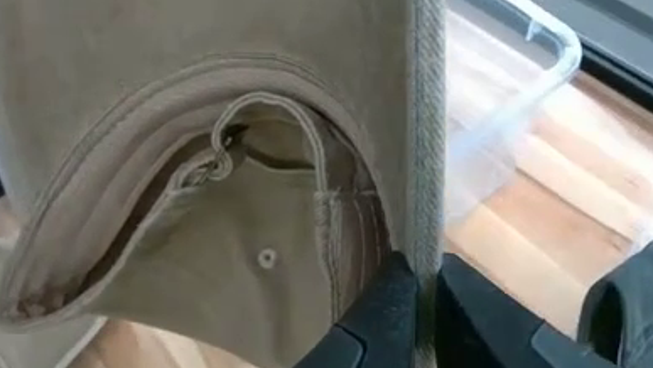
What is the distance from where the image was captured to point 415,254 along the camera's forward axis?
9.6cm

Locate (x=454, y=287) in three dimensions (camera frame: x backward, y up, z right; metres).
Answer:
(-0.087, -0.017, 0.021)

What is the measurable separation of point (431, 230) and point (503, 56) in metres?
0.502

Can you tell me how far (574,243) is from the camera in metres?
0.428

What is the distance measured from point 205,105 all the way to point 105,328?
0.340 meters

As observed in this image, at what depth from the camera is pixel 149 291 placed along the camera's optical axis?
18.3 centimetres

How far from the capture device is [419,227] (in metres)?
0.096

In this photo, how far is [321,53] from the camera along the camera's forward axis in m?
0.143

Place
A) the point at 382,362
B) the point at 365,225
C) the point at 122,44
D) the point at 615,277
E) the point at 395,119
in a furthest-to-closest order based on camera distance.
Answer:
the point at 615,277 > the point at 122,44 > the point at 365,225 > the point at 395,119 > the point at 382,362

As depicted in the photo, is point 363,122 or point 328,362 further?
point 363,122

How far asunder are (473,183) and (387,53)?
0.349 meters

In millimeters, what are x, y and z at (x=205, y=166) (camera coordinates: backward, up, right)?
(-169, 5, -36)

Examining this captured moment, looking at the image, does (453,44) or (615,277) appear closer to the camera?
(615,277)

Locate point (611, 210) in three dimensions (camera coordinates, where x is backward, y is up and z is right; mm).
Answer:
(-440, -22, 239)

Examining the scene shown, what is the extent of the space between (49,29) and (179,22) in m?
0.041

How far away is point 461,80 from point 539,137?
0.321 ft

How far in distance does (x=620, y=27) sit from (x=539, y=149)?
60.95 inches

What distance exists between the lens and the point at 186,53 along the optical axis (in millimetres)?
163

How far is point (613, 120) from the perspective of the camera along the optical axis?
1.606 feet

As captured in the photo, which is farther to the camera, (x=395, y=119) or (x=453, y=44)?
(x=453, y=44)

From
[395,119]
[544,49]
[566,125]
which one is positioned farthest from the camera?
[566,125]

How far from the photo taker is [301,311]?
6.70 inches

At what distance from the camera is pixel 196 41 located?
162 mm
